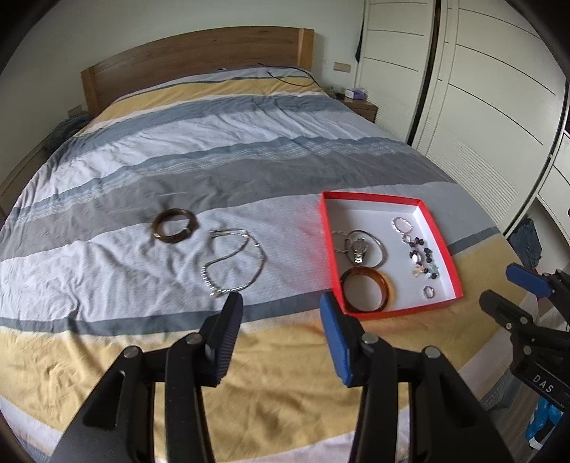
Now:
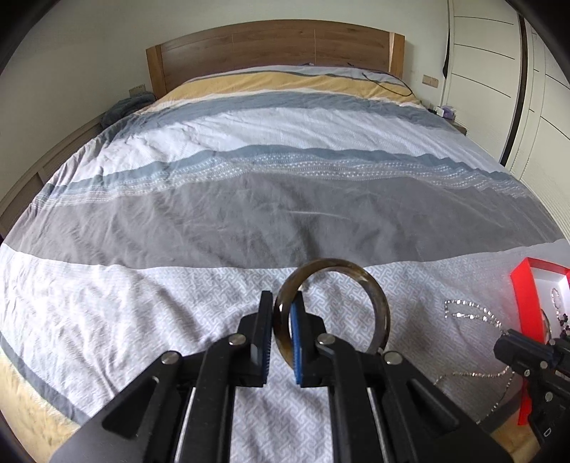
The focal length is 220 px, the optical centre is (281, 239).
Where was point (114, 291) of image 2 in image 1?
[76, 252]
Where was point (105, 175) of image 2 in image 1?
[60, 193]
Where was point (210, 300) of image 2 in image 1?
[119, 242]
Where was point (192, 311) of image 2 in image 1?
[111, 250]
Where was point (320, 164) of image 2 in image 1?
[186, 164]
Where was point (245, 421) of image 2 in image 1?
[126, 288]
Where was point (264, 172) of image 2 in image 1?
[152, 175]
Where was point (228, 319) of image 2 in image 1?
[125, 248]
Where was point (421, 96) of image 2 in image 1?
[332, 82]
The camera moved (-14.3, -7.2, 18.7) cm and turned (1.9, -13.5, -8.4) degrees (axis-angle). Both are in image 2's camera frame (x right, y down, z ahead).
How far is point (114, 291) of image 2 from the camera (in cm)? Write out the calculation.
In image 1: (76, 252)
Lens distortion: too large to triangulate
Depth ~ 17.6 cm
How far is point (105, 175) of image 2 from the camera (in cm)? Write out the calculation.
In image 1: (60, 193)
Lens distortion: too large to triangulate
Depth ~ 38.5 cm
